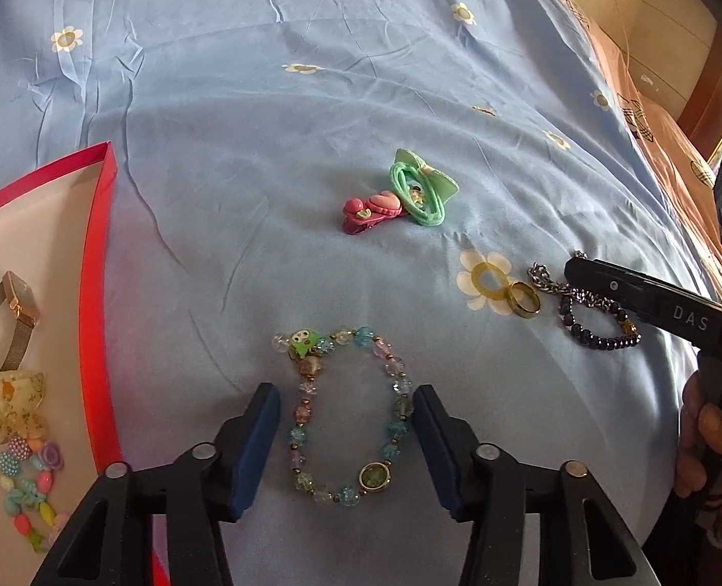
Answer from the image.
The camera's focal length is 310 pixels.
spatial distance point (148, 305) to the red tray located at (101, 303) (centimeters):
2.8
farther of point (506, 466) and the red tray located at (101, 303):
red tray located at (101, 303)
depth of point (213, 356) (centimeters):
11.9
depth of point (183, 378) (centimeters):
11.1
